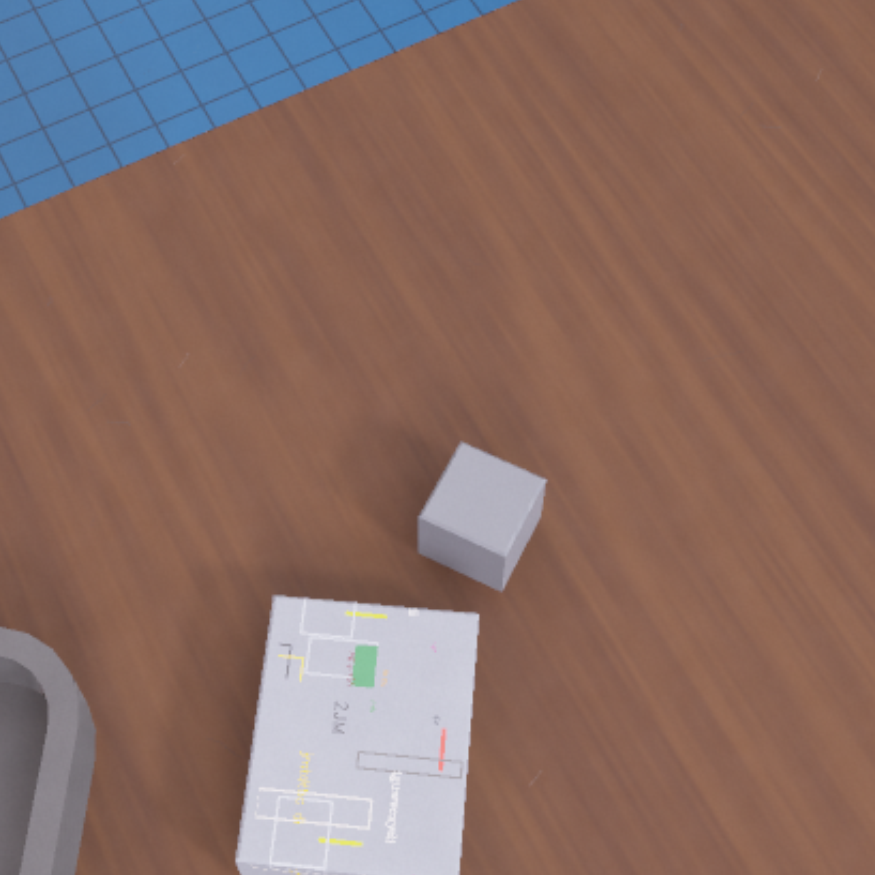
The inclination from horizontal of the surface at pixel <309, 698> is 0°.
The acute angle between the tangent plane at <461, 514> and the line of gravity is 90°.
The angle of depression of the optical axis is 62°.
